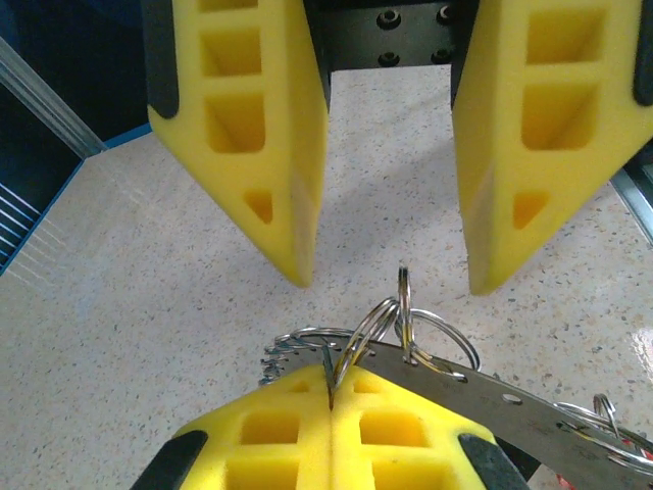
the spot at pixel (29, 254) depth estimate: 55.6 centimetres.
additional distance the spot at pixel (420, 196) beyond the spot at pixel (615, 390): 13.3 centimetres.
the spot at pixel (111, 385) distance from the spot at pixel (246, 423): 31.5 centimetres.
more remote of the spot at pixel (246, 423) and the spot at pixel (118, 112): The spot at pixel (118, 112).
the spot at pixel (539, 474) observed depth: 17.7 centimetres.
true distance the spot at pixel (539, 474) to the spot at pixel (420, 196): 20.2 centimetres.
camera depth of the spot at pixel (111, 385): 32.4 centimetres.
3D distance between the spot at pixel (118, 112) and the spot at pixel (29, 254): 30.8 centimetres.
